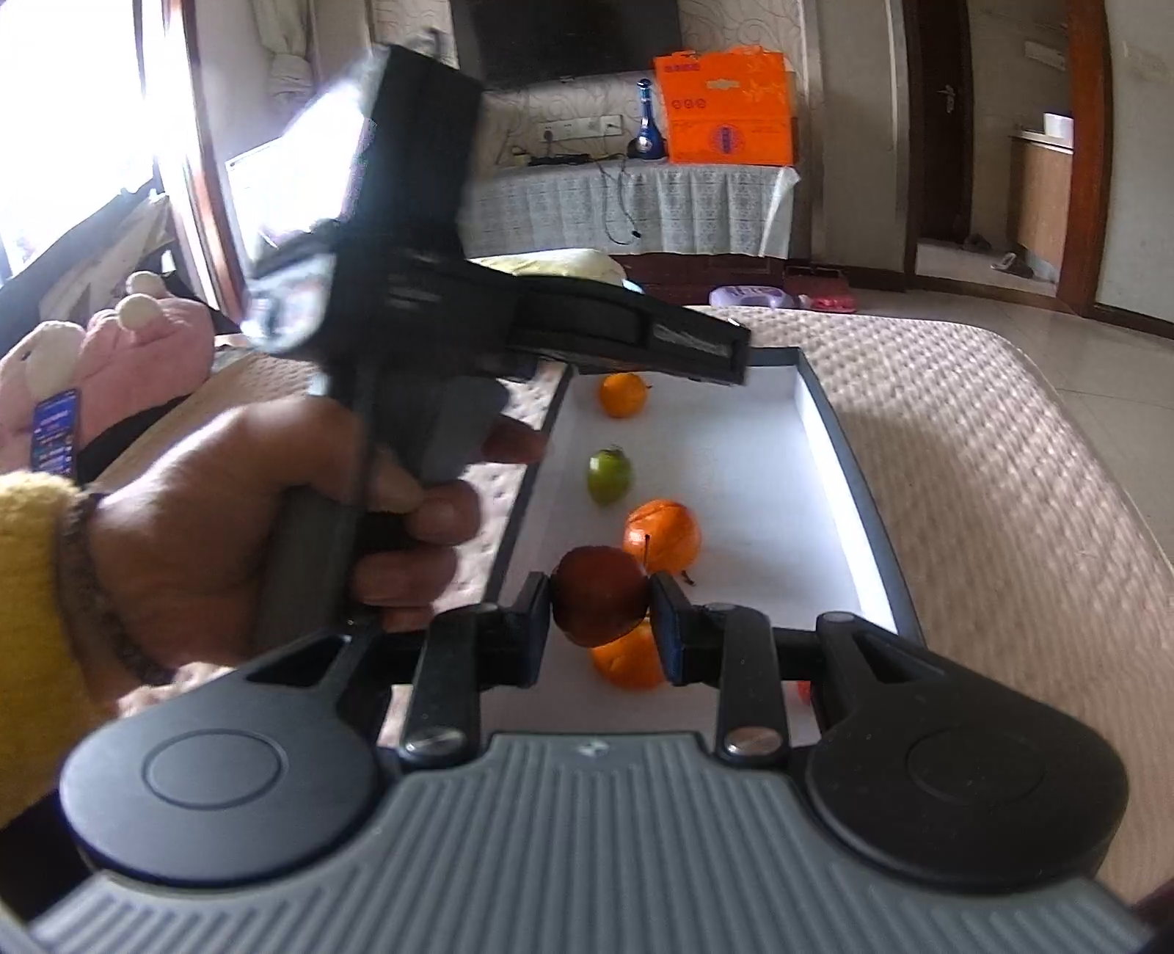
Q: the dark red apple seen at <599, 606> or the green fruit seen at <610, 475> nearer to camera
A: the dark red apple
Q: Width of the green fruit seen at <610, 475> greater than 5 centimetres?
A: no
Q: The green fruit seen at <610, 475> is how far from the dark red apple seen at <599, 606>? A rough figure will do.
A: 19 centimetres
